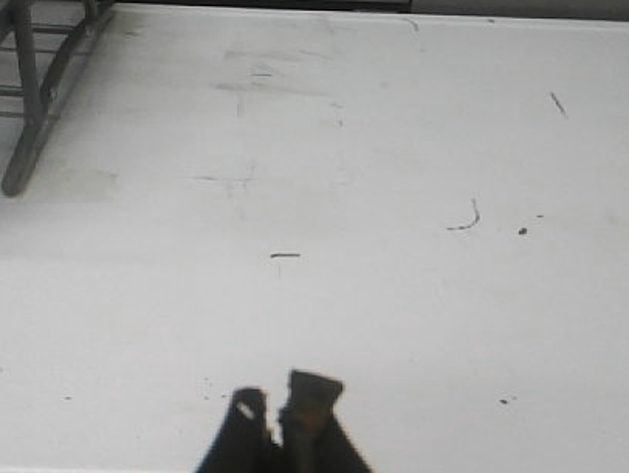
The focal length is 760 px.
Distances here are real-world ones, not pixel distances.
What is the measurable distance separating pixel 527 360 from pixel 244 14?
1.346 ft

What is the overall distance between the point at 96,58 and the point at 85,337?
0.961 ft

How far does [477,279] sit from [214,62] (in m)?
0.28

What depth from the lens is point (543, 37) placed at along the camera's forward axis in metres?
0.64

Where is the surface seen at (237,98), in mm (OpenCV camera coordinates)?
(-52, -94, 519)

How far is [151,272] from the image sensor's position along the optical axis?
14.39 inches

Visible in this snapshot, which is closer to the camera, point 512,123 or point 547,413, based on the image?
point 547,413

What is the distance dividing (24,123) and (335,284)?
0.774 feet

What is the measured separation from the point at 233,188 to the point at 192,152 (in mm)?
46

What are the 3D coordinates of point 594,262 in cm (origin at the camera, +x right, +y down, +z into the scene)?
(14.1, 1.3, 39.9)

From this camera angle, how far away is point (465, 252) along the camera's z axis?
39.8 cm

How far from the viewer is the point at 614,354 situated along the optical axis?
34.5cm

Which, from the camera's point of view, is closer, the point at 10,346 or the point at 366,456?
the point at 366,456

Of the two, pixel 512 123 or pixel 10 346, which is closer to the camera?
pixel 10 346

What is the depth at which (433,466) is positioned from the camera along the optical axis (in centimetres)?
29.0

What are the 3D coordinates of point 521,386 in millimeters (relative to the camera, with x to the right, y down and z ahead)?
(86, 62, 325)

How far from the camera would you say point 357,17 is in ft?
2.13

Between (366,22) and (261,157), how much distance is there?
234mm

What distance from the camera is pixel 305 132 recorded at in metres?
0.49

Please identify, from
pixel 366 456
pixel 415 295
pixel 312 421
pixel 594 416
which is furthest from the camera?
pixel 415 295

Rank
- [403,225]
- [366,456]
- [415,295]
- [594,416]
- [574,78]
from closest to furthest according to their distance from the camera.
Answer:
[366,456], [594,416], [415,295], [403,225], [574,78]

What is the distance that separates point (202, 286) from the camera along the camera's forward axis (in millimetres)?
360

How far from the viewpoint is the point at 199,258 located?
14.85 inches
